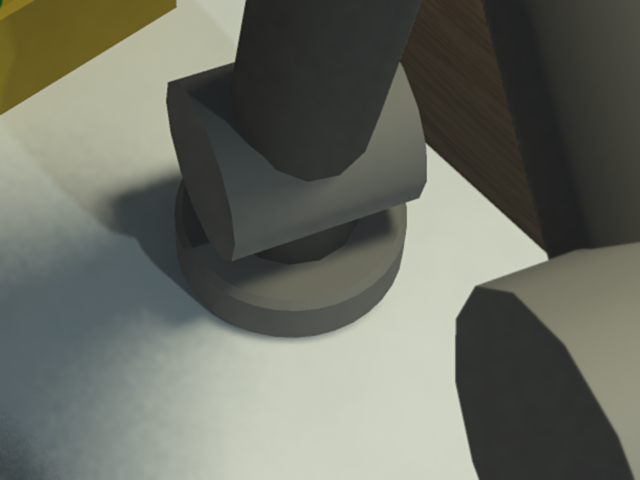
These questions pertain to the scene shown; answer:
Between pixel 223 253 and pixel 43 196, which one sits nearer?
pixel 223 253

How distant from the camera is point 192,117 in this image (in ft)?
2.730

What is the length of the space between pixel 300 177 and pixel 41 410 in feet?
0.614

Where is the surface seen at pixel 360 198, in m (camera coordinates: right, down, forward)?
(0.020, -0.020, 0.847)

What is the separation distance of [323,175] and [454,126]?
0.321m

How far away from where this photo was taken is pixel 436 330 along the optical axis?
920mm

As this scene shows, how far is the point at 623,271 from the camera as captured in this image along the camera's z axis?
1.139 ft

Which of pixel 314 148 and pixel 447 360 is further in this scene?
pixel 447 360

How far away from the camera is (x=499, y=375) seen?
14.57 inches

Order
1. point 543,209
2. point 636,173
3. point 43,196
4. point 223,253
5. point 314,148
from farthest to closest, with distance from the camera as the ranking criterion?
point 43,196 → point 223,253 → point 314,148 → point 543,209 → point 636,173

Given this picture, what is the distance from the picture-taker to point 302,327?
90.1 centimetres

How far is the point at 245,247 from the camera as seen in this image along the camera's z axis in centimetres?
84.2

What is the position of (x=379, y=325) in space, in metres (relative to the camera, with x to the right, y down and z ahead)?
(0.032, 0.046, 0.920)

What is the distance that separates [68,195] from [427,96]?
0.936ft

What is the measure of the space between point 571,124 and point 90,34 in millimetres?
654

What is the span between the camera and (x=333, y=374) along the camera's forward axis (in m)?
0.902

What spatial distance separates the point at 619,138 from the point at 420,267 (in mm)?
577

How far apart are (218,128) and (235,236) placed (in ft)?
0.176

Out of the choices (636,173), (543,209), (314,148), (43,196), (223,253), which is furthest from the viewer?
(43,196)

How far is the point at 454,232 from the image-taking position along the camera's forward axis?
3.135 feet

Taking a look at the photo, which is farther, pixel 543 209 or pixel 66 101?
pixel 66 101

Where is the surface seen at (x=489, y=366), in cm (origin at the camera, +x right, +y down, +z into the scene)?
(3.7, 2.7, 37.4)

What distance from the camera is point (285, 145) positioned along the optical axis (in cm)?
79.4
